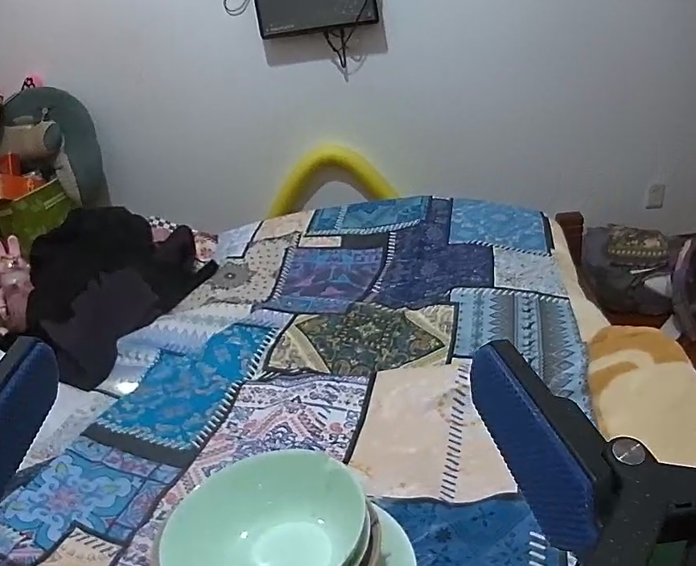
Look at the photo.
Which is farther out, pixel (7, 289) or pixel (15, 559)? pixel (7, 289)
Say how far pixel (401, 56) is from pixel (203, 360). 122.9 cm
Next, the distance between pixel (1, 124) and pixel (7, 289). 95.5 cm
